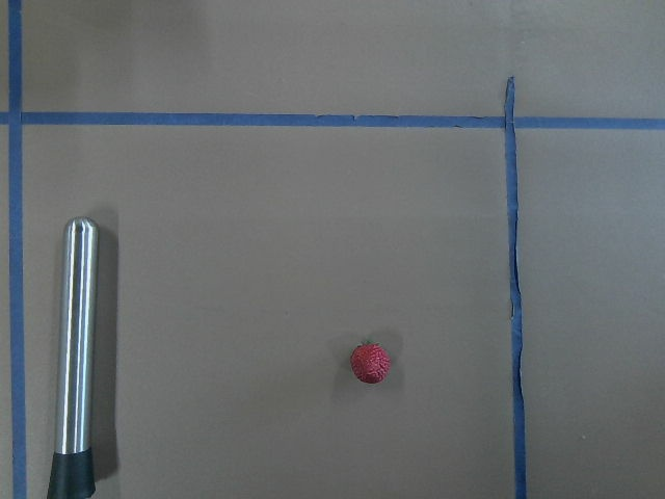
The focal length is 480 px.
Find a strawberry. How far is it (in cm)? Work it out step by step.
Location: (370, 361)
Opposite edges: (355, 348), (383, 376)
Apparent span = √((383 - 355)² + (376 - 348)²) = 40 px
Actual span ≈ 3.0 cm
Distance from the camera = focal length · actual span / apparent span = 480 · 3.0 / 40 = 36.0 cm
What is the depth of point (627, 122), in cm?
42.5
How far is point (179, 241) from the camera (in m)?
0.382
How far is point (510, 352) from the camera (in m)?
0.409
